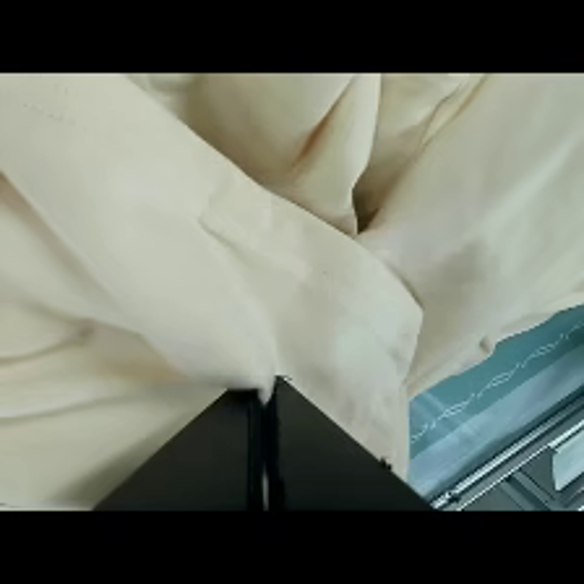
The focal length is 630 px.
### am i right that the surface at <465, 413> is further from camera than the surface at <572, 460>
nope

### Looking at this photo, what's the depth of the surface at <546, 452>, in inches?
16.3

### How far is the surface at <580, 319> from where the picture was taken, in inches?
15.3

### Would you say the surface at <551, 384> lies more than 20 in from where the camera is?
nope

